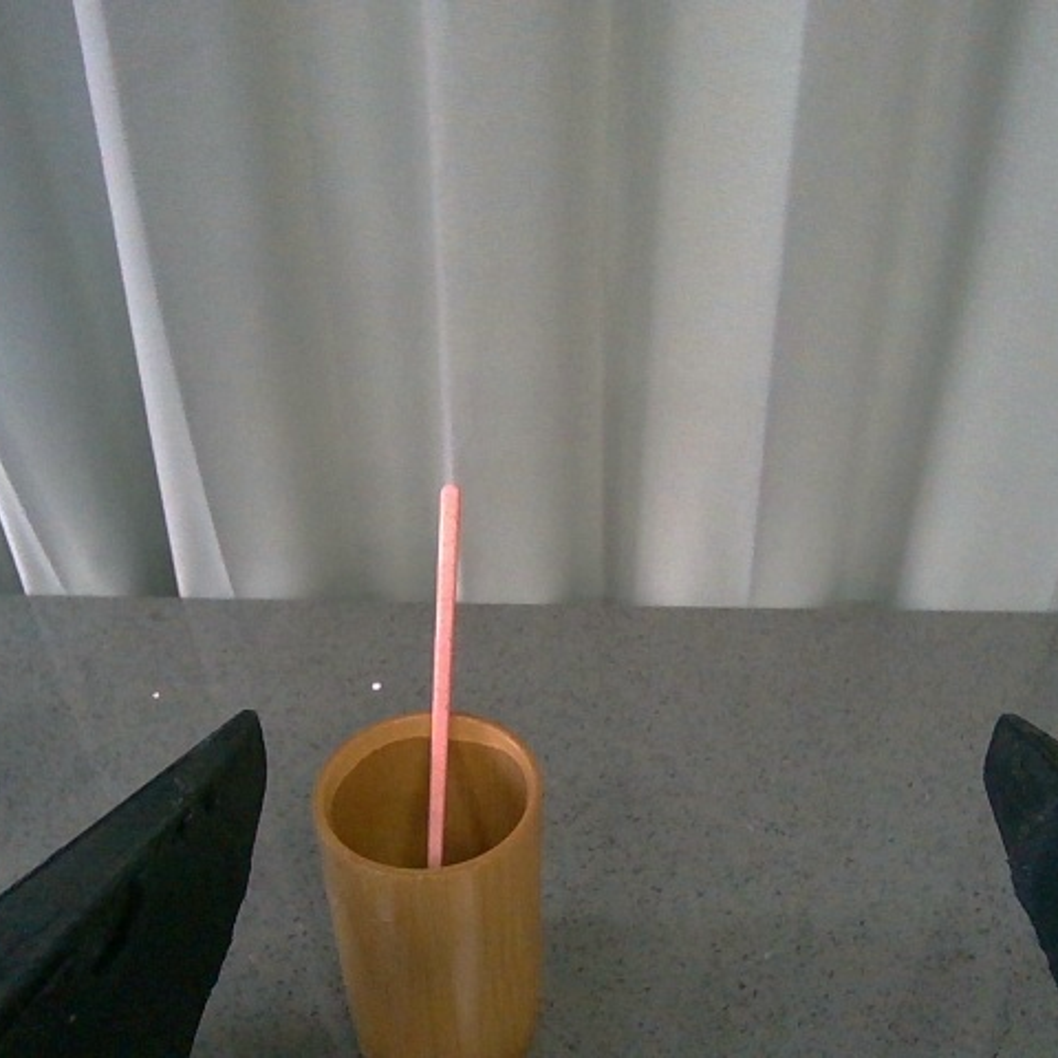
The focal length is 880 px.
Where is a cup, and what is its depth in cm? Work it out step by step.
Position in the image: (439, 946)
Edge pixels: (325, 886), (538, 886)
Size in pixels = 538 - 325 = 213 px
Physical size ≈ 7.4 cm
Depth = focal length * physical size / size in pixels = 880 * 7.4 / 213 = 30.6 cm
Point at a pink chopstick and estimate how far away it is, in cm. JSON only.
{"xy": [450, 505], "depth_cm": 33.7}
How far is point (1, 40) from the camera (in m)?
0.487
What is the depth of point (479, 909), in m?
0.292
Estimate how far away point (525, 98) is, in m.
0.469
